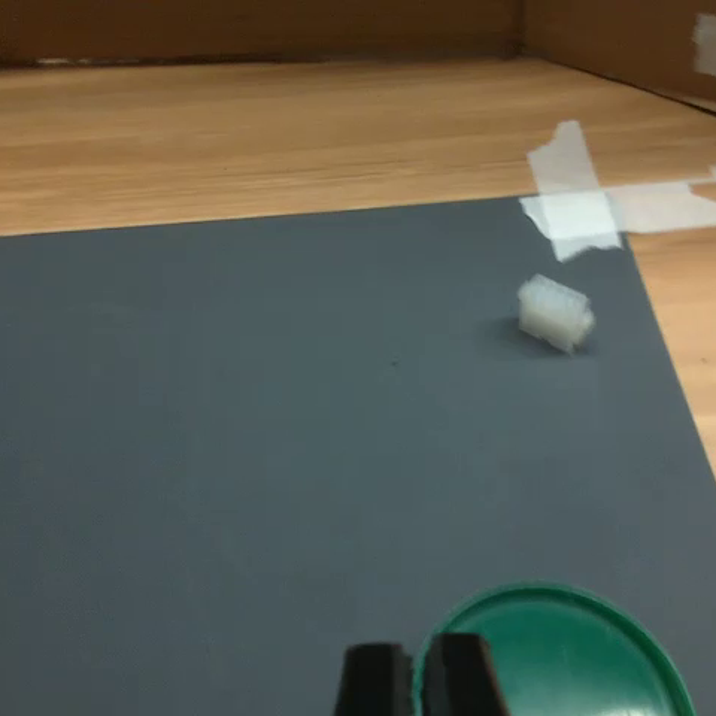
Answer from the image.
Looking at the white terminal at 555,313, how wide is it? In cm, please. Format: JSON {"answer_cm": 3.2}
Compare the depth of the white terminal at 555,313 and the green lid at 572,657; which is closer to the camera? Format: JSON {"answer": "green lid"}
